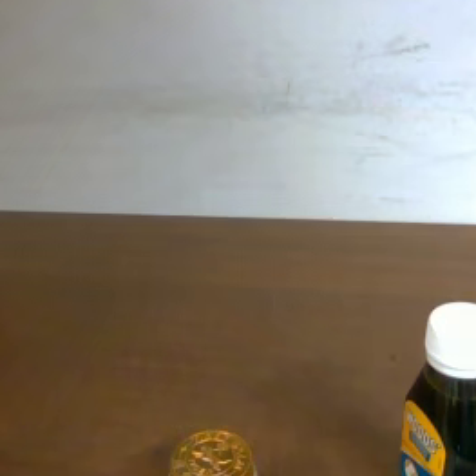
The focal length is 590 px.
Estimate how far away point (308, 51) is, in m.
0.560
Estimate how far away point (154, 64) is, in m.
0.610
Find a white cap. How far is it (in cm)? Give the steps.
Pixel: (464, 332)
Edges: (464, 303), (464, 377)
Apparent span = 377 - 303 = 74 px
Actual span: about 3.3 cm
Distance from the camera = focal length * actual span / apparent span = 590 * 3.3 / 74 = 26.3 cm
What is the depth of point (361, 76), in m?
0.558
